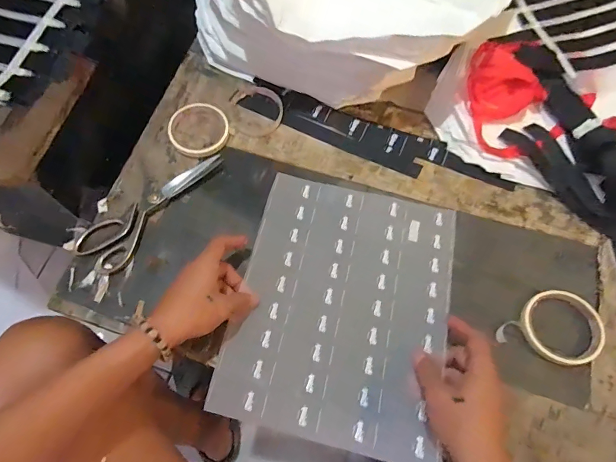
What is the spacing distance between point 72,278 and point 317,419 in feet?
1.159

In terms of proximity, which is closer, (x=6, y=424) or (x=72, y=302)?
(x=6, y=424)

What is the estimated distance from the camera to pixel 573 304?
490 millimetres

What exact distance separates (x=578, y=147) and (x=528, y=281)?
8.28 inches

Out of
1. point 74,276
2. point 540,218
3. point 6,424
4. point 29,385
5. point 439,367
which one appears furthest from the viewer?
point 540,218

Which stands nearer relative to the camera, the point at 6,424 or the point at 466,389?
the point at 6,424

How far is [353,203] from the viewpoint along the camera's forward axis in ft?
1.792

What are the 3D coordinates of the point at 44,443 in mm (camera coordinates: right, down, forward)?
(-225, 182, 303)

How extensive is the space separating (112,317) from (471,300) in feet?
1.464

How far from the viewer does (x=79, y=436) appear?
1.062ft

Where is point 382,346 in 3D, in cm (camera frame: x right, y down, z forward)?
(8.8, 13.8, 45.5)

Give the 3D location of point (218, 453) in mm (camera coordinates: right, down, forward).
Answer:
(-169, 418, 686)

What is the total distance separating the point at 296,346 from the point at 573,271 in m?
0.376

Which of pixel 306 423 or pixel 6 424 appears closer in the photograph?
pixel 6 424

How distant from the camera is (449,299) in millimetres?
473

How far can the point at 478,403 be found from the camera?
36.7 cm

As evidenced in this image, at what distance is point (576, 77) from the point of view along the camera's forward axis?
591 millimetres

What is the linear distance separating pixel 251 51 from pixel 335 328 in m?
0.436

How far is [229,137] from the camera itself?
1.890 feet

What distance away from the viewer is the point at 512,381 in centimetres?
44.7

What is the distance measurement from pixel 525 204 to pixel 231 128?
0.432 m

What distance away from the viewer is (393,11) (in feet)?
1.616

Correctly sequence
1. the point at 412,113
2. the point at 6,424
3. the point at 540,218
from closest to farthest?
the point at 6,424 < the point at 540,218 < the point at 412,113
